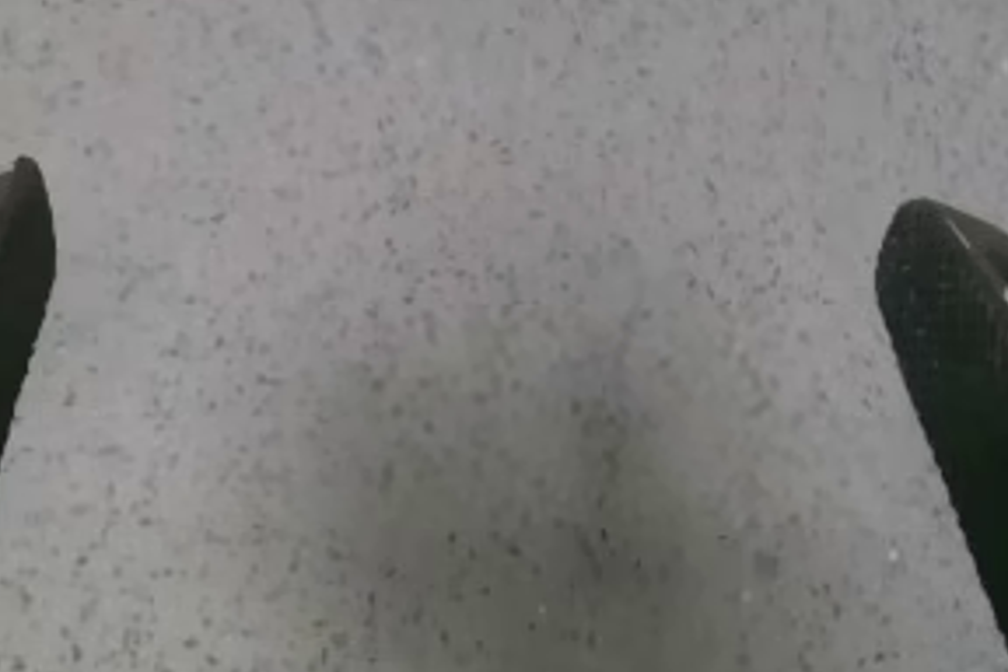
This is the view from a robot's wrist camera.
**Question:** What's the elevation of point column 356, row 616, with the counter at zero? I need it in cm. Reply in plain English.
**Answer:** It's 0.0 centimeters up.

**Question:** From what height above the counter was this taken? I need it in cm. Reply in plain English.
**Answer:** The camera is at 32.6 centimeters.

